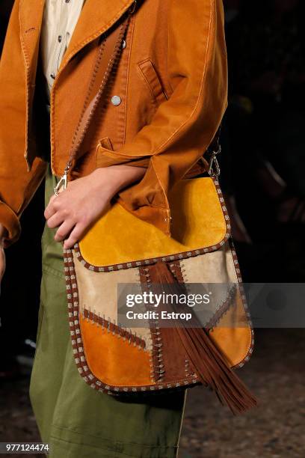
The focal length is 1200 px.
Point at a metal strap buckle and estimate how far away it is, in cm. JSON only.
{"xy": [214, 163], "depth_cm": 224.7}
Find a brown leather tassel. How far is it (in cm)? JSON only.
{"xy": [205, 352], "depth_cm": 206.6}
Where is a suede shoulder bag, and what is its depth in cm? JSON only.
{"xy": [165, 270], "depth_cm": 208.8}
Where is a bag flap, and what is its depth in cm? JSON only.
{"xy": [151, 240], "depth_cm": 210.1}
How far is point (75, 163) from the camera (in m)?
2.139
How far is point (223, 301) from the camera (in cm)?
212.7
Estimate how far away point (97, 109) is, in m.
2.110
